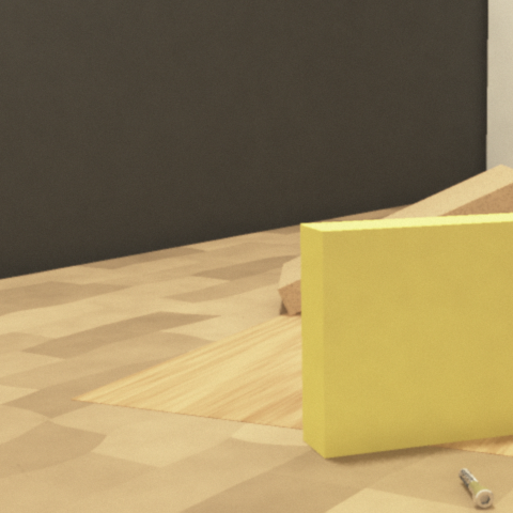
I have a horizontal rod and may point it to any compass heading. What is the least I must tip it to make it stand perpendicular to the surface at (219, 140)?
~0 degrees
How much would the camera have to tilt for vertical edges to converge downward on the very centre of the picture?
~82 degrees
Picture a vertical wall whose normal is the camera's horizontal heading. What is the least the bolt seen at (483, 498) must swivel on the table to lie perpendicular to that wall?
~5 degrees
